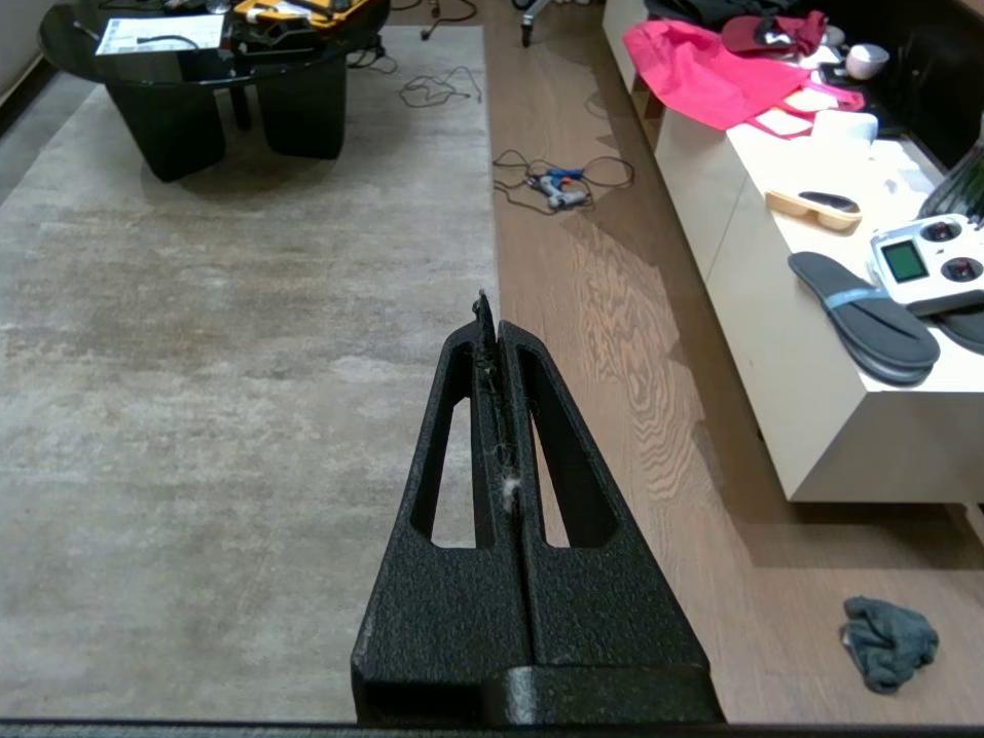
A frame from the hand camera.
narrower than 30cm, the cloth? -> yes
